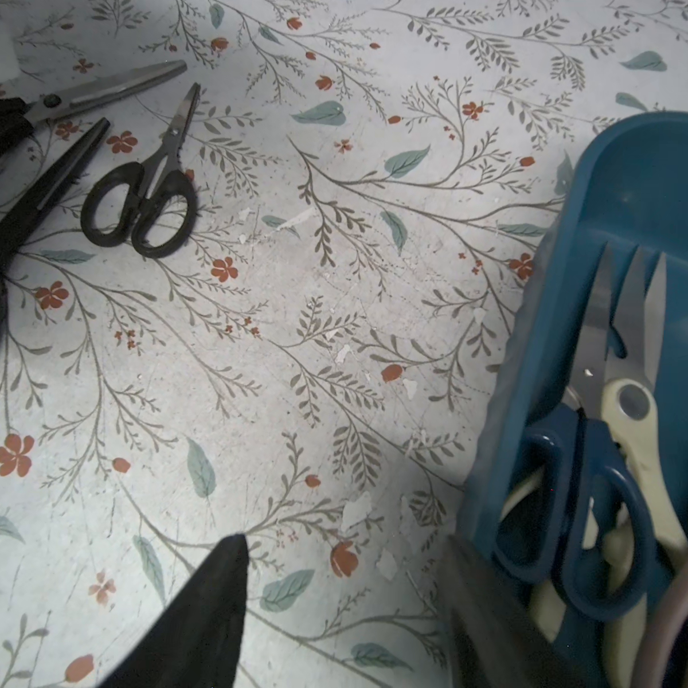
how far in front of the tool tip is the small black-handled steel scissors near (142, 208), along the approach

6.2 in.

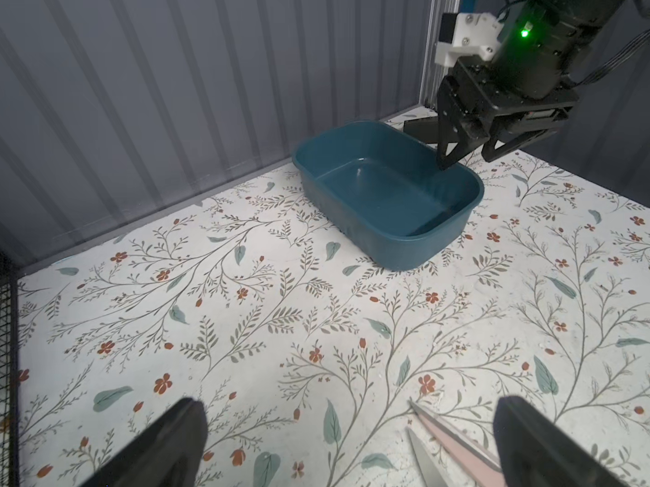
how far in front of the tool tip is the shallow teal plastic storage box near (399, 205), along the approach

13.9 in.

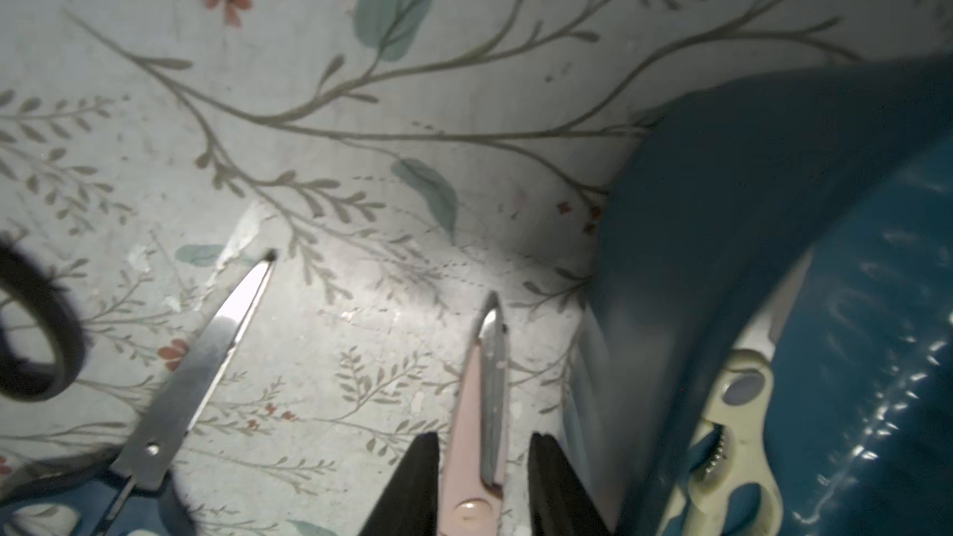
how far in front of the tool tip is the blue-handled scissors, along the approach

0.6 in.

